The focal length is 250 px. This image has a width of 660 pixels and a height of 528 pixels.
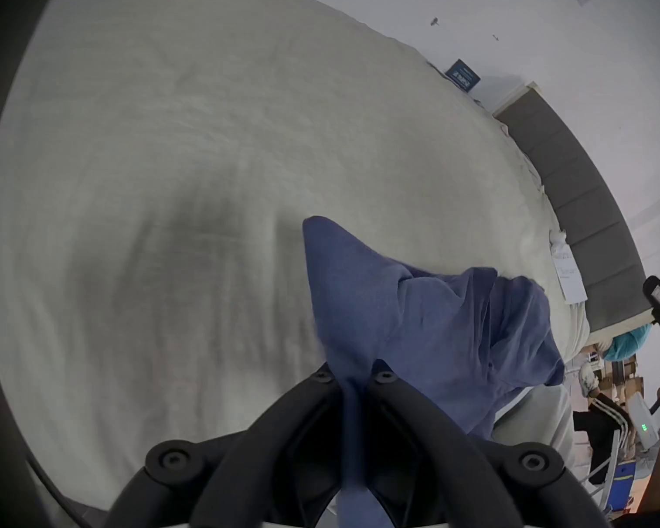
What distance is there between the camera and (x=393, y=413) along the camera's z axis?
2.74 inches

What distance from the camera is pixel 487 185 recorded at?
1.393 feet

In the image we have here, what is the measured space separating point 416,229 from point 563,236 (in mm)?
744

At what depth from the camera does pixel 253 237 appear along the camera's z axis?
0.160 meters

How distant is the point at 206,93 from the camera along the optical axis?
0.576ft

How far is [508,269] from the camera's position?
1.144 ft

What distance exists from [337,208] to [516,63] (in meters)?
1.396

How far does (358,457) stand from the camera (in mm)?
78

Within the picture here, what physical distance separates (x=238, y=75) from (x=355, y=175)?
6.70 inches

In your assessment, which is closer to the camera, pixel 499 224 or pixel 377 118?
pixel 377 118

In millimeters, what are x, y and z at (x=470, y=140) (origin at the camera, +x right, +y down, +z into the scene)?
(333, -298, 480)

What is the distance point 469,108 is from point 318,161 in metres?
0.828

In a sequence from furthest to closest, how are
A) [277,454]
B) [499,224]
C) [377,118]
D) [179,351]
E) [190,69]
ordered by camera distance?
1. [499,224]
2. [377,118]
3. [190,69]
4. [179,351]
5. [277,454]

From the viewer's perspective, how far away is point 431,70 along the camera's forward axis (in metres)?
0.677

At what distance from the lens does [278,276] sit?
0.523ft

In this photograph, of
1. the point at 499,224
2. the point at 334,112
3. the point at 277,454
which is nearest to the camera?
the point at 277,454

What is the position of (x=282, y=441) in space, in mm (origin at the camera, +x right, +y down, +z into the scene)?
(-14, 49, 57)

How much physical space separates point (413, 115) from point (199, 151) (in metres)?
0.356

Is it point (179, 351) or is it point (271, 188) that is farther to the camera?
point (271, 188)

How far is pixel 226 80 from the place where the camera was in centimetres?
19.0

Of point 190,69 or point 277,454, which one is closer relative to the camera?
point 277,454

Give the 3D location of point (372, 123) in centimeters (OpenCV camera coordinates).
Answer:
(5.1, -18.1, 28.1)

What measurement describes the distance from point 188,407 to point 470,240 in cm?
35.6
